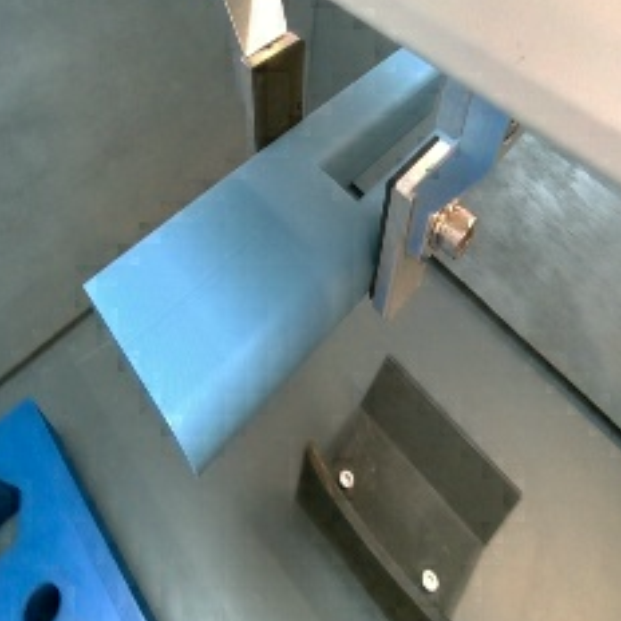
(1) What depth would a depth sensor at the camera report for the spot at pixel (x=159, y=89)? [millimetres]
Solution: 378 mm.
(2) how about the spot at pixel (x=501, y=354), is it farther than 680 mm from the camera
Solution: No.
(3) Of the spot at pixel (x=582, y=475) and the spot at pixel (x=207, y=598), which has the smaller depth?
Solution: The spot at pixel (x=207, y=598).
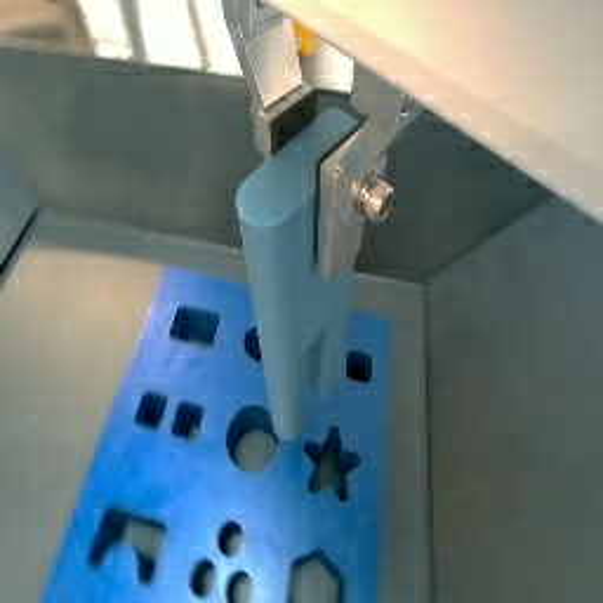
(4) What depth would a depth sensor at the camera report for the spot at pixel (x=333, y=413)? [millimetres]
Solution: 313 mm.
(5) how about the spot at pixel (x=582, y=514), is it farther than 120 mm from the camera
Solution: Yes.
(6) Of the spot at pixel (x=415, y=257) and the spot at pixel (x=257, y=411), which has the smaller depth?
Solution: The spot at pixel (x=257, y=411).
